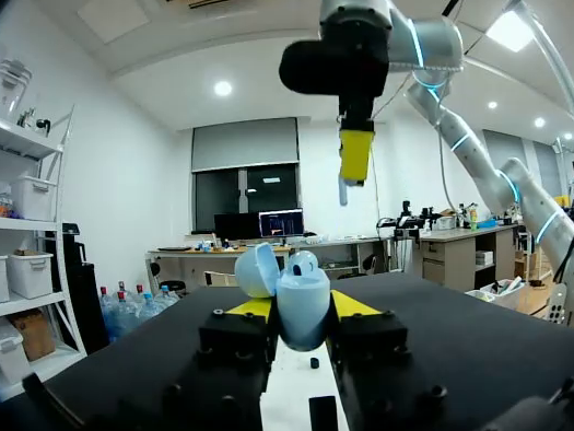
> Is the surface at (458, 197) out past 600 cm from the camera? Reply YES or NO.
NO
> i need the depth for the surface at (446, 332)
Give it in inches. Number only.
10
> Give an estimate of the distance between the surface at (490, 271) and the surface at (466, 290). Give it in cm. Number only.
44
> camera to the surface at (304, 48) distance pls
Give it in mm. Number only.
187
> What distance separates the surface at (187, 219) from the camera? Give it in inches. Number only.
120
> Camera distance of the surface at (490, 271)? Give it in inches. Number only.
59
